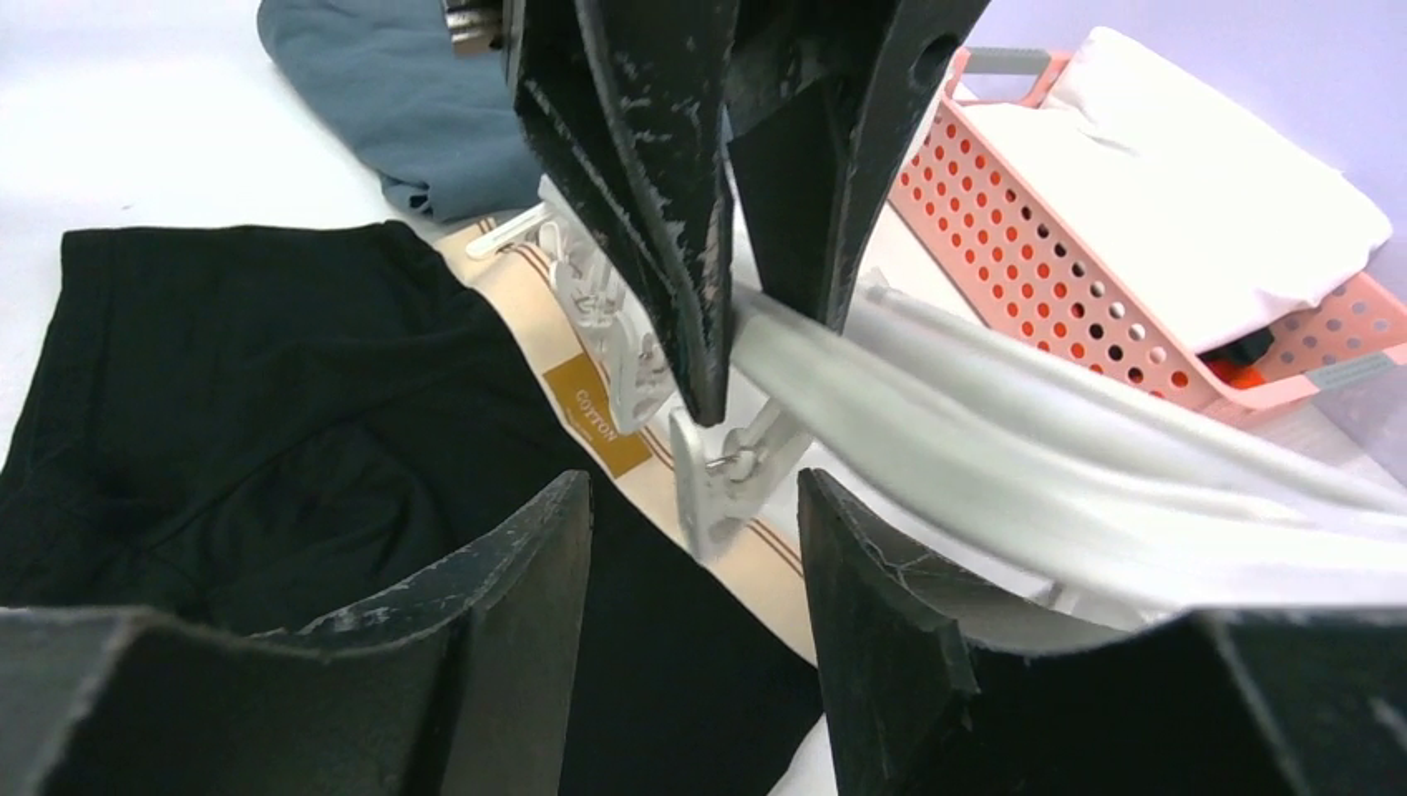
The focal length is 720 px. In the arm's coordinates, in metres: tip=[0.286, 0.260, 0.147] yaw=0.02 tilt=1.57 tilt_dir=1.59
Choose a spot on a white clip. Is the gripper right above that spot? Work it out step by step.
White clip: pixel (725, 485)
Where the gripper would land: (591, 677)
Error right in the picture ≈ 0.010 m
Error up in the picture ≈ 0.006 m
Picture right, in the arm's axes = (cos(yaw), sin(yaw)) = (cos(0.02), sin(0.02)) = (1.000, 0.020)
Picture up, in the arm's axes = (-sin(yaw), cos(yaw)) = (-0.020, 1.000)
Move = error right · picture right + error up · picture up = 0.010 · (1.000, 0.020) + 0.006 · (-0.020, 1.000) = (0.010, 0.006) m
Target = tip + move = (0.286, 0.260) + (0.010, 0.006) = (0.296, 0.266) m
Distance to move = √(0.010² + 0.006²) = 0.012 m
Lined up (within 0.02 m)? 0.012 < 0.02, so yes
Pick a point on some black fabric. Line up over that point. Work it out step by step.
Black fabric: pixel (286, 430)
Where the gripper would land: (591, 677)
Error right in the picture ≈ -0.126 m
Error up in the picture ≈ 0.083 m
Picture right, in the arm's axes = (cos(yaw), sin(yaw)) = (cos(0.02), sin(0.02)) = (1.000, 0.020)
Picture up, in the arm's axes = (-sin(yaw), cos(yaw)) = (-0.020, 1.000)
Move = error right · picture right + error up · picture up = -0.126 · (1.000, 0.020) + 0.083 · (-0.020, 1.000) = (-0.128, 0.080) m
Target = tip + move = (0.286, 0.260) + (-0.128, 0.080) = (0.158, 0.340) m
Distance to move = √((-0.128)² + 0.080²) = 0.151 m
Lined up to begin with (within 0.02 m)? 0.151 ≥ 0.02, so no
